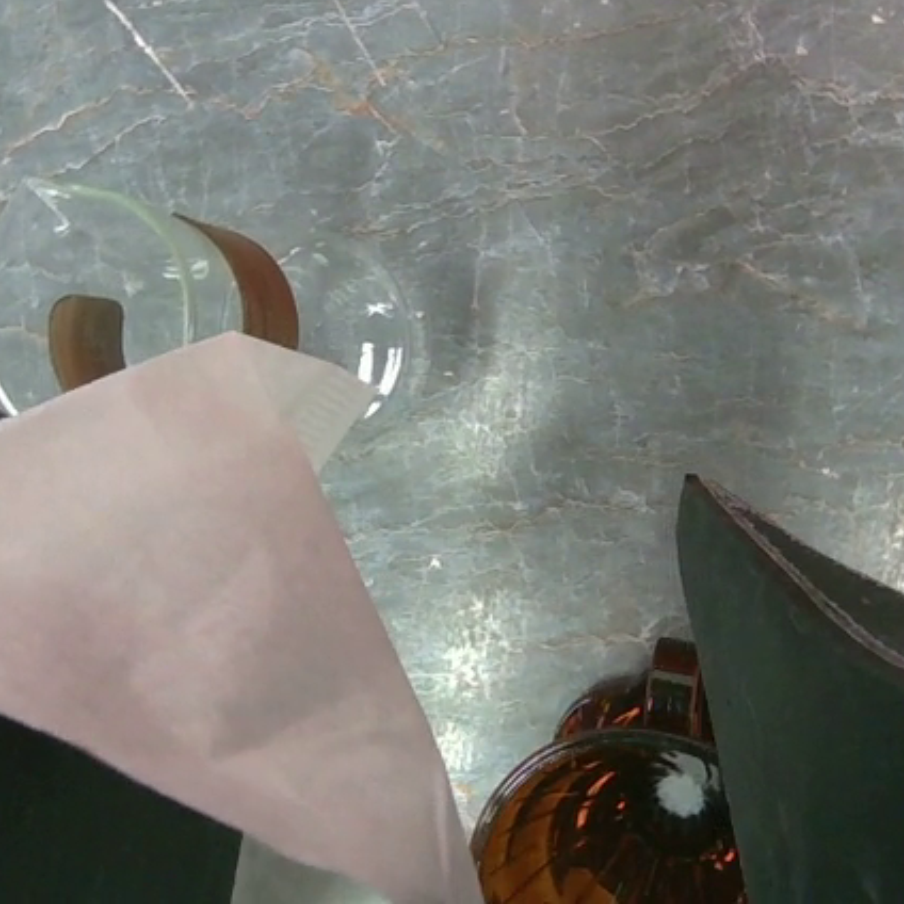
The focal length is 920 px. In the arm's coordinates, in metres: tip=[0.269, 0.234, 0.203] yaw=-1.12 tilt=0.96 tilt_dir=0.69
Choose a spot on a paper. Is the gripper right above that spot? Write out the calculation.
Paper: at (71, 563)
Where the gripper would land: (658, 458)
Offset right in the image ≈ -0.022 m
Offset up in the image ≈ -0.002 m
Image right, in the arm's axes = (cos(yaw), sin(yaw)) = (cos(-1.12), sin(-1.12)) = (0.436, -0.900)
Image up, in the arm's axes = (-sin(yaw), cos(yaw)) = (0.900, 0.436)
Move = offset right * image right + offset up * image up = -0.022 * (0.436, -0.900) + (-0.002) * (0.900, 0.436) = (-0.011, 0.019) m
New position = tip + move = (0.269, 0.234) + (-0.011, 0.019) = (0.258, 0.253) m
Distance to move = sqrt((-0.011)^2 + 0.019^2) = 0.022 m
Lined up (within 0.02 m)? 0.022 >= 0.02, so no
